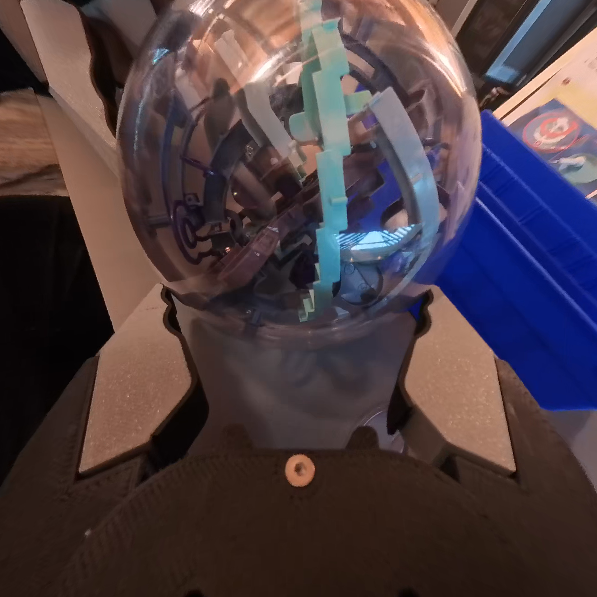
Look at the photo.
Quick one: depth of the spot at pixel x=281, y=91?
~6.9 centimeters
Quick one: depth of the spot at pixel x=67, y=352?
~30.2 centimeters
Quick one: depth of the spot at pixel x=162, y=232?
~9.2 centimeters
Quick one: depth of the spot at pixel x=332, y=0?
~6.7 centimeters
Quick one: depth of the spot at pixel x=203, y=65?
~7.3 centimeters
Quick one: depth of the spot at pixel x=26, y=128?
~107.1 centimeters
